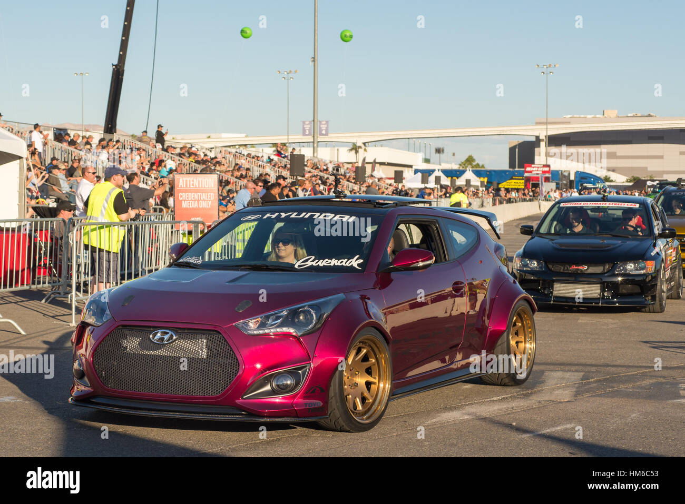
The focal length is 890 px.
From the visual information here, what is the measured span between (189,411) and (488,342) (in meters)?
2.91

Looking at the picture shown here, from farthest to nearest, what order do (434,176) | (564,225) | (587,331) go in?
1. (434,176)
2. (564,225)
3. (587,331)

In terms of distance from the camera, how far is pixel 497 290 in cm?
756

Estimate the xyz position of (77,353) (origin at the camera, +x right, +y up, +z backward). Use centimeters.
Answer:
(-178, -68, -595)

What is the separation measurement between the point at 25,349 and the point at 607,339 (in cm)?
649

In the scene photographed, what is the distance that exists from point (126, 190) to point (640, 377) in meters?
10.4

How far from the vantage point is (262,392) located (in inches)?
213

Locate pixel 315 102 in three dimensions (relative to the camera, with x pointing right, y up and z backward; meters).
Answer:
(-0.87, 4.88, -29.03)

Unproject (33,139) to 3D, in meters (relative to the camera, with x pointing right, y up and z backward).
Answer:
(-8.42, 3.06, -24.20)

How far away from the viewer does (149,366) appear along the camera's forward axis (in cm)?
550

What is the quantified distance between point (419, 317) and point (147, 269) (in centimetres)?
746

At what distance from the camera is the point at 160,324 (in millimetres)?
5500

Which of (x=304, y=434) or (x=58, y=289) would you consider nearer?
(x=304, y=434)

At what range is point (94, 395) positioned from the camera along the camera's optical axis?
5746mm

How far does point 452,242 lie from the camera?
7.31 metres

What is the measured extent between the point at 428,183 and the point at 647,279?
44443mm

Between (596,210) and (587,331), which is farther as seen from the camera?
(596,210)

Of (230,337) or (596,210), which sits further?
(596,210)

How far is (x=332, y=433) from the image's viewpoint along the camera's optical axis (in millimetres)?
5891

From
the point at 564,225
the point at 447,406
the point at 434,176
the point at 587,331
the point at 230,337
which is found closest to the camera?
the point at 230,337

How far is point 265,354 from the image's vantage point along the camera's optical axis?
17.7ft

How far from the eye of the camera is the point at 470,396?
23.9ft

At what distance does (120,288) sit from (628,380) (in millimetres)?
4550
